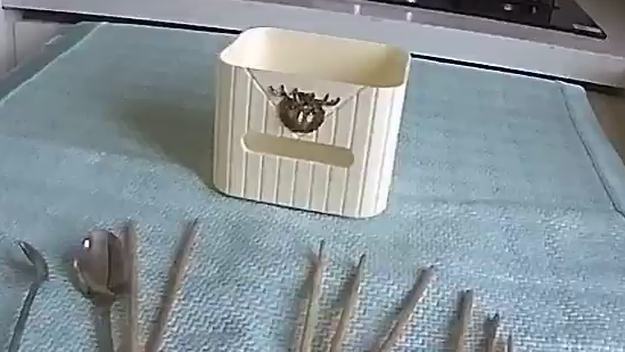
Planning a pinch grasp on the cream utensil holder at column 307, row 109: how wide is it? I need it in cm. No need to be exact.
16 cm
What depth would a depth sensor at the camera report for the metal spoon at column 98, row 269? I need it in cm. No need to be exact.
49 cm
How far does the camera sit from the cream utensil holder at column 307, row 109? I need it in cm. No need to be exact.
58 cm
